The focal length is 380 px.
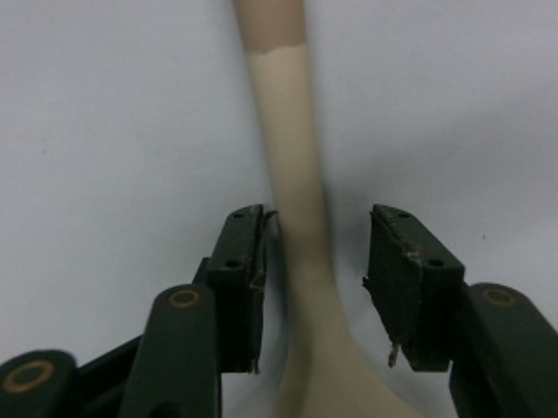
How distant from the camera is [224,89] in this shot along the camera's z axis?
9.9 centimetres

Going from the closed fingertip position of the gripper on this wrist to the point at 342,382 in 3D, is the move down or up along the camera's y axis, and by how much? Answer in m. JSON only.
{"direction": "down", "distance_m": 0.037}

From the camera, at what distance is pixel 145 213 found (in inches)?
4.08

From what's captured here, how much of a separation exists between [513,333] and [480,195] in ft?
0.187

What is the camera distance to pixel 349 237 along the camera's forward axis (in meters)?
0.107

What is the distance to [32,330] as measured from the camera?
109 mm

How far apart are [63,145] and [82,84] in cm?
1.7

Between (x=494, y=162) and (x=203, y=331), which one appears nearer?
(x=203, y=331)

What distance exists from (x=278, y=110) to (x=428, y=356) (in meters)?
0.066

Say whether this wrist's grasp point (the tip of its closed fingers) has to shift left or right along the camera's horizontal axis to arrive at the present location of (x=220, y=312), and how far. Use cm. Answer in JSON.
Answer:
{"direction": "left", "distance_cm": 2.3}

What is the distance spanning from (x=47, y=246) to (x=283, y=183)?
2.64 inches

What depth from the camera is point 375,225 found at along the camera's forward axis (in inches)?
3.41

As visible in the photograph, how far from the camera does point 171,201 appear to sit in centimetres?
10.3

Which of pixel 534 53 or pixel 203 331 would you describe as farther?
pixel 534 53

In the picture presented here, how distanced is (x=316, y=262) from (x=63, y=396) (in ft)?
0.200

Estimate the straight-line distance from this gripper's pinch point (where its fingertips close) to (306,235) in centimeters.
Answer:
1.3

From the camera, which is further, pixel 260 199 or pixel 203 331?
pixel 260 199

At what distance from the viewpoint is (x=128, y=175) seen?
102mm

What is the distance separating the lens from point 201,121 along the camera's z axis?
0.100 metres

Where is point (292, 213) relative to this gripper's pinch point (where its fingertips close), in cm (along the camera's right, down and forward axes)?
(-0.9, -0.6, -1.4)

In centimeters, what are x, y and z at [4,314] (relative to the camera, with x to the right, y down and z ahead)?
(-7.8, 3.0, 10.8)

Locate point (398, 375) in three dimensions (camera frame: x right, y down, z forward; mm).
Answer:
(34, 47, 106)

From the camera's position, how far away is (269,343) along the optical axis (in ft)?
0.326

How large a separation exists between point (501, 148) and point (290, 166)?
0.194 feet

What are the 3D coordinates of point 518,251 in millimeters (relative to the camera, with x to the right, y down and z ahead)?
(70, 12, 108)
